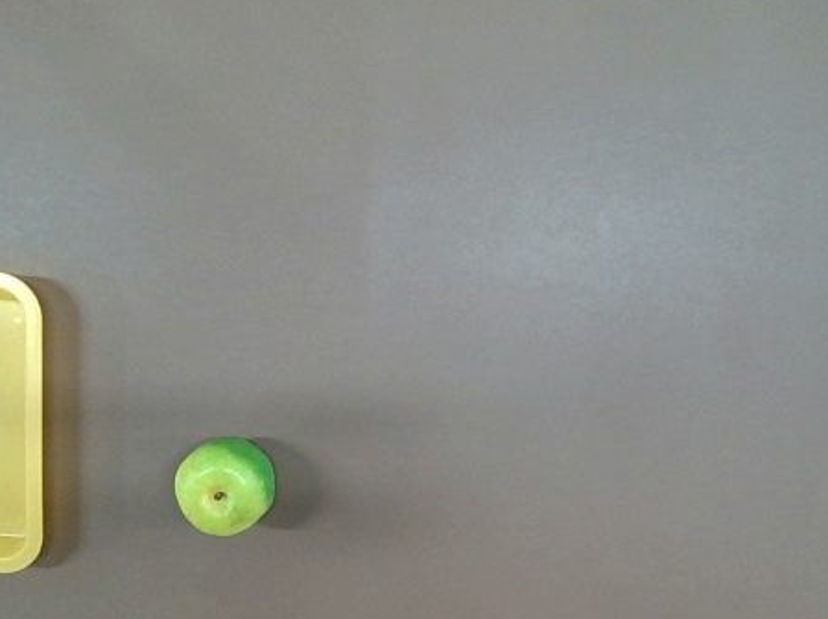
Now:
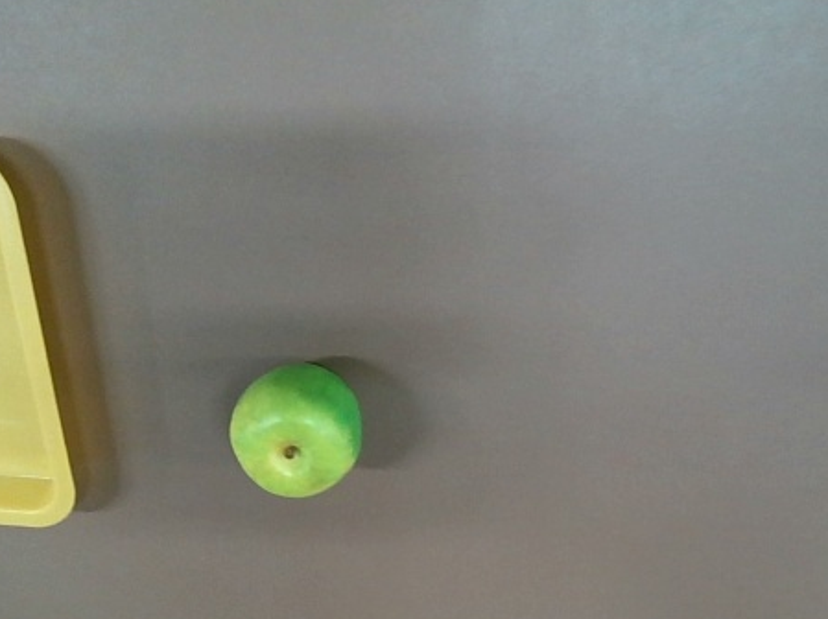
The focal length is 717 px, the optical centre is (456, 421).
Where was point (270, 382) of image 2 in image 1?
[208, 445]
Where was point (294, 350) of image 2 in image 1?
[228, 432]
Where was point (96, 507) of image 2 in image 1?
[54, 563]
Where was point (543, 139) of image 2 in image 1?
[406, 288]
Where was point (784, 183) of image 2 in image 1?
[565, 319]
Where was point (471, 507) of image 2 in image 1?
[359, 561]
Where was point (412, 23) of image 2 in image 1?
[322, 216]
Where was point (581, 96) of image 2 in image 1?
[430, 262]
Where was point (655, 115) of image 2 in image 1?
[478, 275]
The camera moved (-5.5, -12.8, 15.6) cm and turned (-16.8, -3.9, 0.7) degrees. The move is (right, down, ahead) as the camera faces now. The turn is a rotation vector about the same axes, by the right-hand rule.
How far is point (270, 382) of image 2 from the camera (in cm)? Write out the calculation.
Same point in image 1: (208, 445)
Lens distortion: small
Without the rotation = (208, 445) rotated by (16.8, 3.9, -0.7) degrees = (254, 235)
Disparity in y = 235 - 382 = -147 px
Pixels from centre = 235 - 421 = -186 px
Depth = (focal length * move down - pixels from centre * move ahead) / disparity = (717 * (-12.8) - (-186) * 15.6) / (-147) = (-9177.6 - (-2901.6)) / (-147) = -6276 / (-147) = 42.7 cm
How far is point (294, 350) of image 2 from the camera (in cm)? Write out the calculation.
Same point in image 1: (228, 432)
Lens distortion: small
Without the rotation = (228, 432) rotated by (16.8, 3.9, -0.7) degrees = (272, 221)
Disparity in y = 221 - 350 = -129 px
Pixels from centre = 221 - 421 = -200 px
Depth = (focal length * move down - pixels from centre * move ahead) / disparity = (717 * (-12.8) - (-200) * 15.6) / (-129) = (-9177.6 - (-3120)) / (-129) = -6057.6 / (-129) = 47.0 cm
